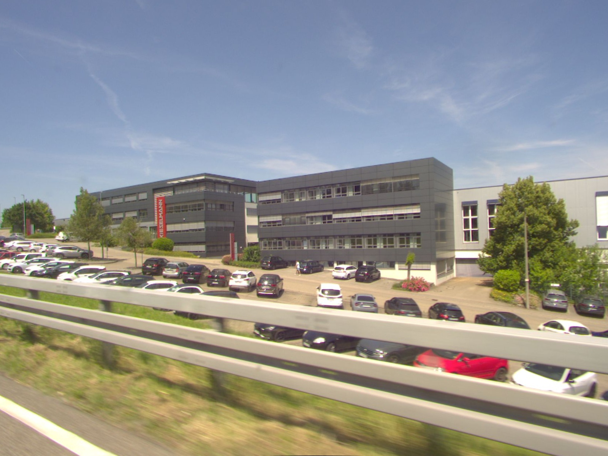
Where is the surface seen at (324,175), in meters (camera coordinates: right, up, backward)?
(2.72, 6.71, -49.93)

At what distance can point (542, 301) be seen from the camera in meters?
34.2

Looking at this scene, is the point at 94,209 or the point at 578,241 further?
the point at 94,209

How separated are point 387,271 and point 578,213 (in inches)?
891

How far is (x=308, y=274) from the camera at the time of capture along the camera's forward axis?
4514cm

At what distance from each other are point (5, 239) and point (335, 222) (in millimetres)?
50490

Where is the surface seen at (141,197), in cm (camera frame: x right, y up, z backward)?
(-3400, 621, -7902)

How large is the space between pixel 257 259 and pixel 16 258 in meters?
26.1

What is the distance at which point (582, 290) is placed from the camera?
33975 millimetres

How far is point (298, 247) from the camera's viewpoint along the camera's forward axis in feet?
186

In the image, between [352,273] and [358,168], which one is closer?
[352,273]

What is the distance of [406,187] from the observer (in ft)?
175

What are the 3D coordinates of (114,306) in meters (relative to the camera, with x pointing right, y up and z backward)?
(-2.40, -0.95, -4.76)

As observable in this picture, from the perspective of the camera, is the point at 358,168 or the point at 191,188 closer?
the point at 358,168

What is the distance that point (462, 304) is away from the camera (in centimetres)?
3212

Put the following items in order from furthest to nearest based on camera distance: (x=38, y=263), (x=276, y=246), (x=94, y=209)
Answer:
(x=276, y=246), (x=94, y=209), (x=38, y=263)

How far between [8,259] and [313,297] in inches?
1196

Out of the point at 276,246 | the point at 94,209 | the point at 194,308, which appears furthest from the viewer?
the point at 276,246

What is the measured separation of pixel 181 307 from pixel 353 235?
1146 inches

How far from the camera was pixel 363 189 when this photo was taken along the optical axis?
47.0 m

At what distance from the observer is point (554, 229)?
40.0 meters

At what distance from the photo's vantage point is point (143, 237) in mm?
41550

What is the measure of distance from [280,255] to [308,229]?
5926mm
